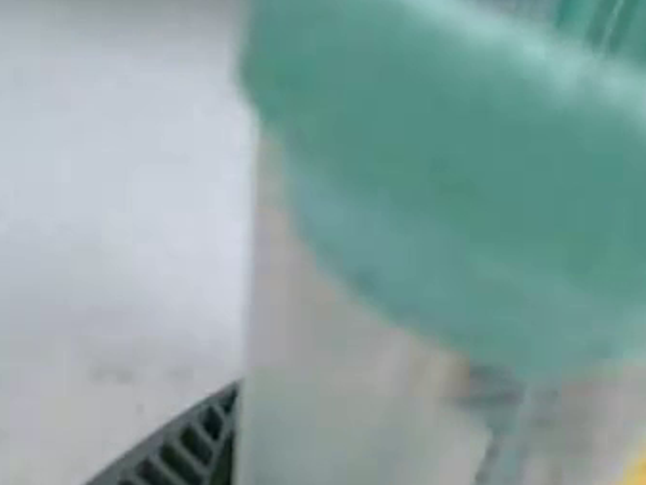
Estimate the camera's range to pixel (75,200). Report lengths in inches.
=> The camera is 13.3 in from pixel (75,200).
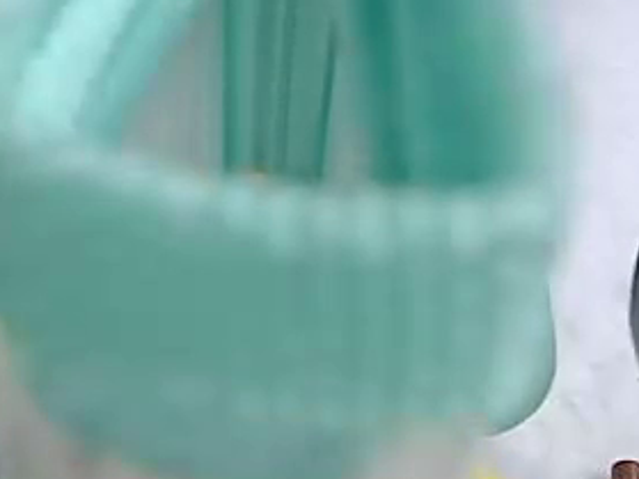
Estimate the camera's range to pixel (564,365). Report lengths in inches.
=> The camera is 12.9 in from pixel (564,365).
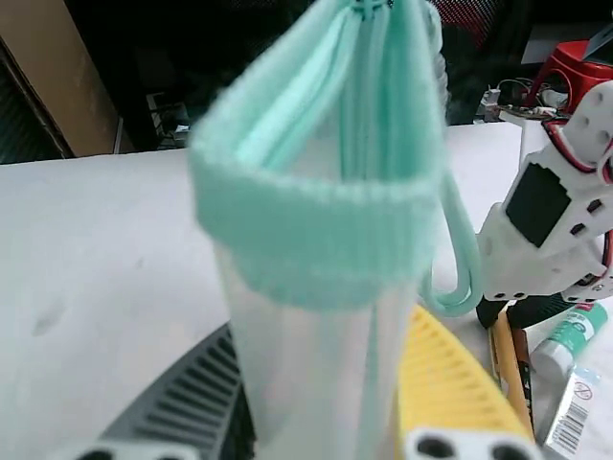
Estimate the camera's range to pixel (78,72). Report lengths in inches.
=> The camera is 45.5 in from pixel (78,72).
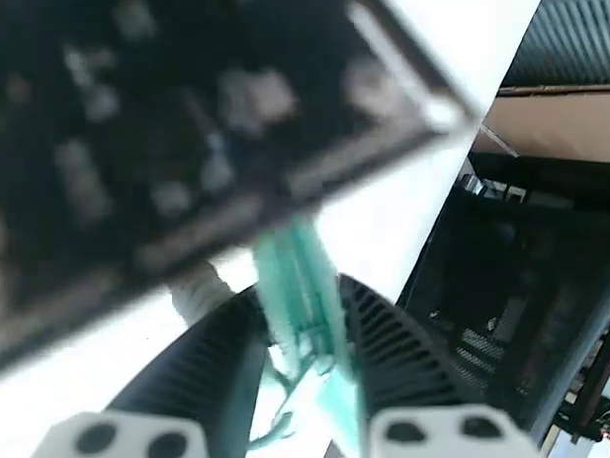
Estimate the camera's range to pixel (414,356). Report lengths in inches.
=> The camera is 3.9 in from pixel (414,356).
